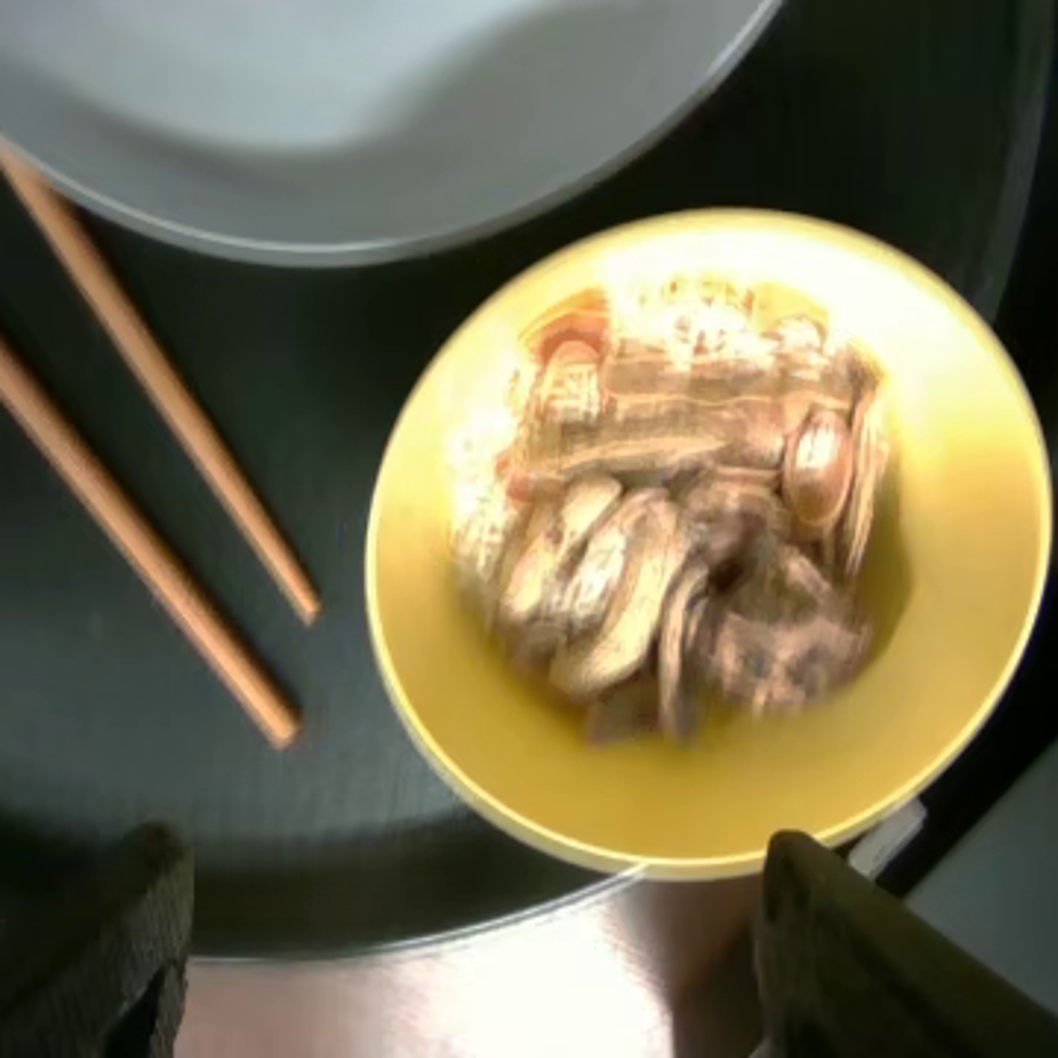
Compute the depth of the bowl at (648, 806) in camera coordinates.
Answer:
~7.7 in
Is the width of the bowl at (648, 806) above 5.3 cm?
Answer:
yes
